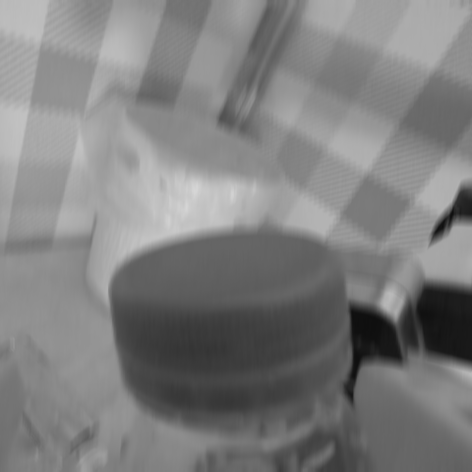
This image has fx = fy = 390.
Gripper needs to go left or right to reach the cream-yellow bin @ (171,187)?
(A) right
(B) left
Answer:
B
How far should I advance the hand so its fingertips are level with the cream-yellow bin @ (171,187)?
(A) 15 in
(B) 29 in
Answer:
A
